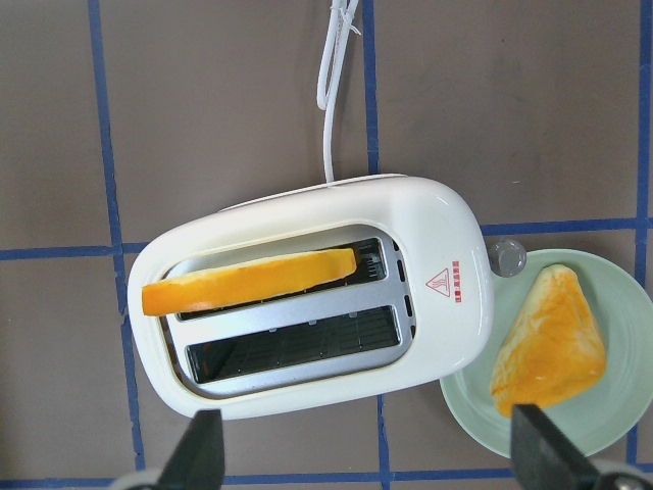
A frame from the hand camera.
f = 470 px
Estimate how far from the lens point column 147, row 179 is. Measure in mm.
439 millimeters

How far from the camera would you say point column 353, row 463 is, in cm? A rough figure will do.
47 centimeters

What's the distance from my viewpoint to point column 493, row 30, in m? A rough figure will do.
0.41 meters

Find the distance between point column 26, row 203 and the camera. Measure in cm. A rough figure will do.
45 centimeters

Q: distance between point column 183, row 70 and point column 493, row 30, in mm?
274 millimeters

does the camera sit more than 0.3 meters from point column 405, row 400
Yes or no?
yes

